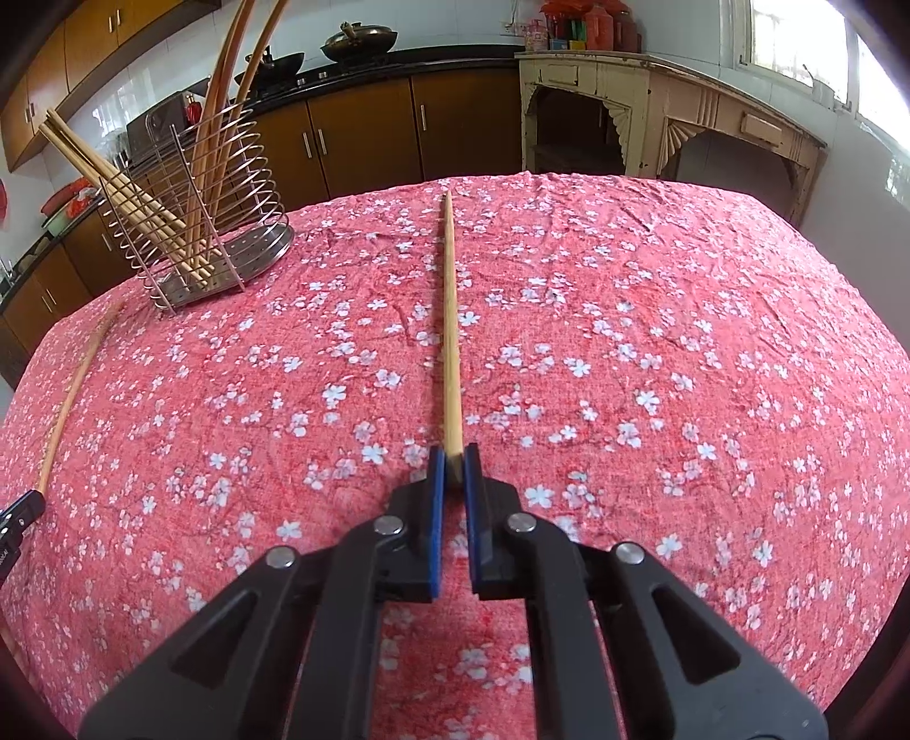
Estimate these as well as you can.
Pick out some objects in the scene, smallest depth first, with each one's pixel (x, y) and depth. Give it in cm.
wooden kitchen cabinet: [288, 140]; 94.4 cm
wooden kitchen cabinet: [366, 136]; 101.7 cm
wooden kitchen cabinet: [468, 120]; 103.9 cm

